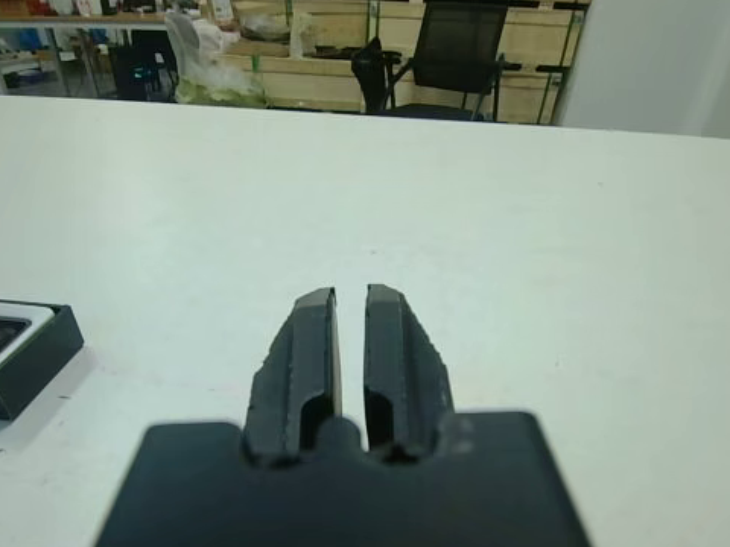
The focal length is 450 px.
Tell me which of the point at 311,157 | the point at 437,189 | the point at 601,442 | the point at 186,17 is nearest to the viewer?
the point at 601,442

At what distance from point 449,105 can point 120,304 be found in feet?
8.15

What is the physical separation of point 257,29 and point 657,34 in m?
2.17

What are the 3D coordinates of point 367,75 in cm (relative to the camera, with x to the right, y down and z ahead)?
(0.9, -94.4, 226.4)

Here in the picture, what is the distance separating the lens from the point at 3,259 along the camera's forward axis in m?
0.27

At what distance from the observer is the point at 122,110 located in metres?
0.63

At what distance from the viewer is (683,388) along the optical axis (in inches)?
7.80

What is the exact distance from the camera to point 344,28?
2801 millimetres

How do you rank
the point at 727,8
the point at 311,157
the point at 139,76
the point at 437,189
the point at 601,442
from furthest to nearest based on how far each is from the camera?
the point at 139,76, the point at 727,8, the point at 311,157, the point at 437,189, the point at 601,442

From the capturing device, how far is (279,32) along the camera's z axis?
2.90 metres

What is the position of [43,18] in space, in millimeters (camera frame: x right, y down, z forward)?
(-2182, -1725, 3128)

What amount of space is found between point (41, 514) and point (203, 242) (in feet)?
0.64

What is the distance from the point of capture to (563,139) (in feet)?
1.89

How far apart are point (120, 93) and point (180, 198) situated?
13.612ft

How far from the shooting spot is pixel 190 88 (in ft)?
8.07

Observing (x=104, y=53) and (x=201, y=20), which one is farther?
(x=104, y=53)

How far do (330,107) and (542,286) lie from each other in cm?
266.6

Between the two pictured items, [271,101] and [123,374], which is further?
[271,101]

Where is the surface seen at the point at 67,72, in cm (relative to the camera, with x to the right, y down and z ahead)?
(-250.5, -169.2, 388.2)

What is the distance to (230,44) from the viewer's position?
2.68 metres

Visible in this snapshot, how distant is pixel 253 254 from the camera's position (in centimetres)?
28.9

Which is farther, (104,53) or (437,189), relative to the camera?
(104,53)

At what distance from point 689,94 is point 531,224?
2558 mm
